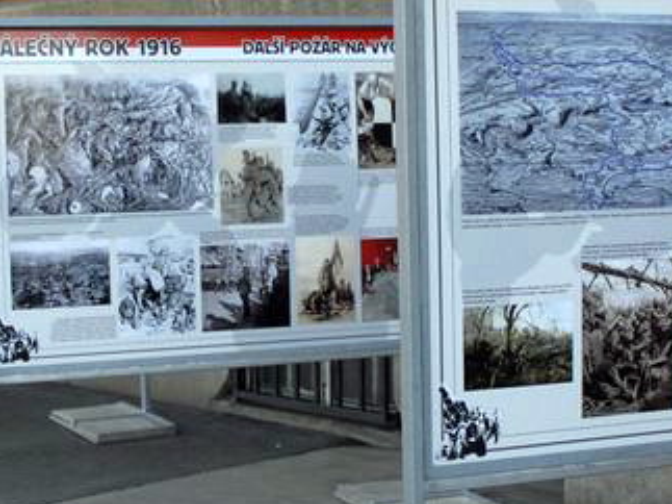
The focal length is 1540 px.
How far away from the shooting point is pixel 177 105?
20.9 ft

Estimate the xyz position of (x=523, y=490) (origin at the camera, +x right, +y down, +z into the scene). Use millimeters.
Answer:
(910, 1157, 7573)

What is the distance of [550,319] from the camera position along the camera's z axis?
432cm

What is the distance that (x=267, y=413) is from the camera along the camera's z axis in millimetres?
9518

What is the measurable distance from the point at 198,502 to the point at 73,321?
148 centimetres

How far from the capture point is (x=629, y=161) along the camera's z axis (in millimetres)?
4403

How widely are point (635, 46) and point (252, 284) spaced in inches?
99.5

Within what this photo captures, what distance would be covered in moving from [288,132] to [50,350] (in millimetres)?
1354

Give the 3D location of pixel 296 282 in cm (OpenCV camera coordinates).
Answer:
(-17, 13, 659)

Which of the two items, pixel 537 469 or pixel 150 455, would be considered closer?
pixel 537 469

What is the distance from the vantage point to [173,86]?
6.36 metres

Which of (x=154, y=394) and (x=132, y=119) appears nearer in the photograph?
(x=132, y=119)

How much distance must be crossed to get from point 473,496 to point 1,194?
2623mm

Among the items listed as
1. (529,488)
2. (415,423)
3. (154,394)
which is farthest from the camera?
(154,394)

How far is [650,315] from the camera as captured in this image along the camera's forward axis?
4.46 meters

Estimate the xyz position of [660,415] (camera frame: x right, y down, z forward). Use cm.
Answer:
(94, 47, 450)

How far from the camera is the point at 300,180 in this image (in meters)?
6.58

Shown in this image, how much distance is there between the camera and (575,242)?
171 inches

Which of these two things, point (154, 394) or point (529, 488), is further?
point (154, 394)

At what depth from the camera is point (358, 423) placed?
896 cm

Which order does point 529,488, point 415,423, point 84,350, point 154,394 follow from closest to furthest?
point 415,423 → point 84,350 → point 529,488 → point 154,394

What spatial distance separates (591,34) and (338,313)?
262 centimetres

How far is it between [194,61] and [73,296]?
3.60 feet
